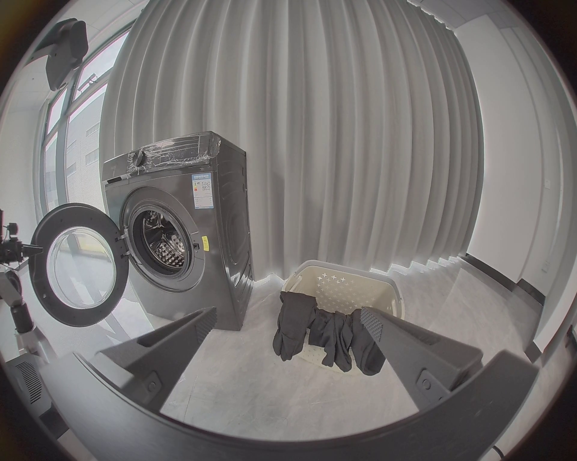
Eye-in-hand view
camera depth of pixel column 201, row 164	16 in
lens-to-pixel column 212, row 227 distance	19 in
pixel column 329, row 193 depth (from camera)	34 in
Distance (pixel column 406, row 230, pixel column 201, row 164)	53 in
